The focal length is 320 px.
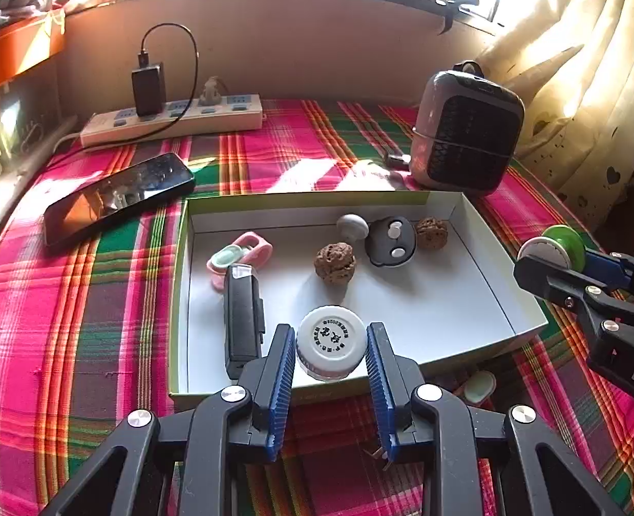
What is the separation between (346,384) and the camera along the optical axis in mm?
146

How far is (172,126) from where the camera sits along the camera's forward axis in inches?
13.53

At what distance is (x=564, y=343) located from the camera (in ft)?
0.677

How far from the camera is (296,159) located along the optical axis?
0.336m

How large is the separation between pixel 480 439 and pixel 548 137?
2.145ft

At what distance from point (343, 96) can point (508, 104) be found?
327 millimetres

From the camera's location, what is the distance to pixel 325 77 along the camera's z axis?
479mm

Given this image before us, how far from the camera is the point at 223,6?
14.25 inches

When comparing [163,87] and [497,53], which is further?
[497,53]

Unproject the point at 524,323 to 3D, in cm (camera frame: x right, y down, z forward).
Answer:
(15.7, 5.1, 19.9)

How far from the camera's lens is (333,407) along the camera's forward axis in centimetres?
16.6

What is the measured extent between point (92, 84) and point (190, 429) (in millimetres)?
594

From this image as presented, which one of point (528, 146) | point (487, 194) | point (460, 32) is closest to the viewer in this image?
point (487, 194)

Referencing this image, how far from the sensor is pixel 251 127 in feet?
1.234

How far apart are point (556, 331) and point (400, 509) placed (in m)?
0.202

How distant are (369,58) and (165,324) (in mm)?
512

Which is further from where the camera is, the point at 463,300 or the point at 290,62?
the point at 290,62

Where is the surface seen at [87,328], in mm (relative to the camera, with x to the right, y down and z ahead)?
(-161, 50, 174)

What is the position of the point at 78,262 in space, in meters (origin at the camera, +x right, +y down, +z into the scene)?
(-0.198, 0.005, 0.207)

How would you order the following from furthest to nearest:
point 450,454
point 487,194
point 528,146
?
1. point 528,146
2. point 487,194
3. point 450,454

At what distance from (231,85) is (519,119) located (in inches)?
17.10

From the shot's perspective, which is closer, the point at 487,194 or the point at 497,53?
the point at 487,194

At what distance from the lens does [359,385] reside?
0.505 feet
